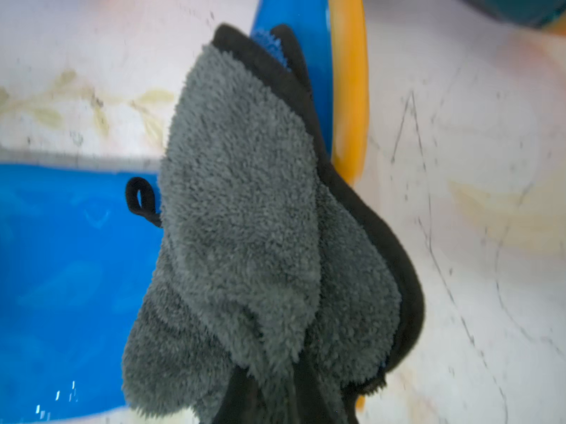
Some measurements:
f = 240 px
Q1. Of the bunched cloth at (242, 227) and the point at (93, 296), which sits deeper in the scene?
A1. The point at (93, 296).

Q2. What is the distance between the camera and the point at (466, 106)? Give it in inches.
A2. 7.2in.

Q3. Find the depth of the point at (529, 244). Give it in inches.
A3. 7.3in.

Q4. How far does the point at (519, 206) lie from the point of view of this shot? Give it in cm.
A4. 18.5cm.

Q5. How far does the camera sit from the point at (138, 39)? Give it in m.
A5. 0.176m.

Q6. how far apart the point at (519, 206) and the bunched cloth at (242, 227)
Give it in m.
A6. 0.212m.

